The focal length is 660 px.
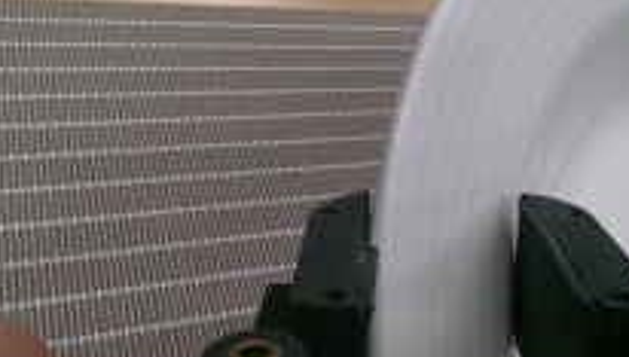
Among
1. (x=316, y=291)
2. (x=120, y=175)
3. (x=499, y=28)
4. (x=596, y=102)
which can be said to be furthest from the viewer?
(x=120, y=175)

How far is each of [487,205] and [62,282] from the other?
13.4 centimetres

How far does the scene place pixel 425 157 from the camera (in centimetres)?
9.5

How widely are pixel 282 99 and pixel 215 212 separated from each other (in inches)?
2.43

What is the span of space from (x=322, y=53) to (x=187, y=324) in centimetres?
13.9

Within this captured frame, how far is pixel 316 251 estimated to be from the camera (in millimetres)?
87

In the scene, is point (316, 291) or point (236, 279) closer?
point (316, 291)

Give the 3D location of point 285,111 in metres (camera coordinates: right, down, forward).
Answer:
(-0.010, -0.025, 0.256)

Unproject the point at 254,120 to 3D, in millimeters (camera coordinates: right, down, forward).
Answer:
(-21, -21, 249)

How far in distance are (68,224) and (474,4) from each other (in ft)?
0.479

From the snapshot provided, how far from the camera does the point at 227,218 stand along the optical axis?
218 mm

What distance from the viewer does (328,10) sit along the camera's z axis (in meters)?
0.304

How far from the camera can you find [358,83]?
278mm

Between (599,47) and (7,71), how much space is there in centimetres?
19.1

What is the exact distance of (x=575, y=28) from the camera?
0.118m

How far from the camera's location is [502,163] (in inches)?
4.06

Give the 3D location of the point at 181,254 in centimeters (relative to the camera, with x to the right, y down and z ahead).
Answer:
(-3.9, 2.3, 20.5)

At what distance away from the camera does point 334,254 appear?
0.086 meters

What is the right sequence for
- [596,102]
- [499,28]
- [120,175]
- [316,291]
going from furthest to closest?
[120,175] → [596,102] → [499,28] → [316,291]

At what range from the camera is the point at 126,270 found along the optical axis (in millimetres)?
198

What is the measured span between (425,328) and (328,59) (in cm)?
20.5

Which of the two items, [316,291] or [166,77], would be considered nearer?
[316,291]

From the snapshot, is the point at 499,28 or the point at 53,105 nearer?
the point at 499,28
